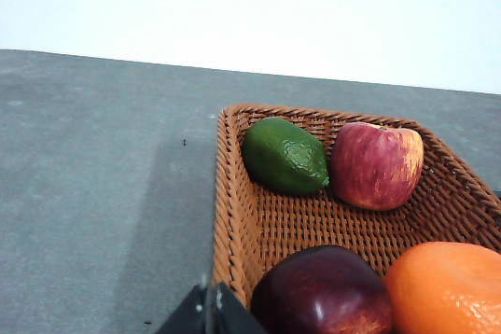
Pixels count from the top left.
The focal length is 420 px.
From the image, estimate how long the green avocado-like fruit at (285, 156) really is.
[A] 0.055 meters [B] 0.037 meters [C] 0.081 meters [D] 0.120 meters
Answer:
[C]
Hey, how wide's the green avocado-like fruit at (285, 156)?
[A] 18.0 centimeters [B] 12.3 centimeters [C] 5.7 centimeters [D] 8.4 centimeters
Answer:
[C]
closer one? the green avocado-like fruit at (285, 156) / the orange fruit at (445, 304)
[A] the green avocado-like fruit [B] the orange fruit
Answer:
[B]
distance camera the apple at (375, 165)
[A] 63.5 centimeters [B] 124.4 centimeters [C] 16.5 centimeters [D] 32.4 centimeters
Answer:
[D]
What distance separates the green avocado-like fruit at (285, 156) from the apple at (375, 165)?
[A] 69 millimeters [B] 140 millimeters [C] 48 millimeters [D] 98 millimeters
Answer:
[A]
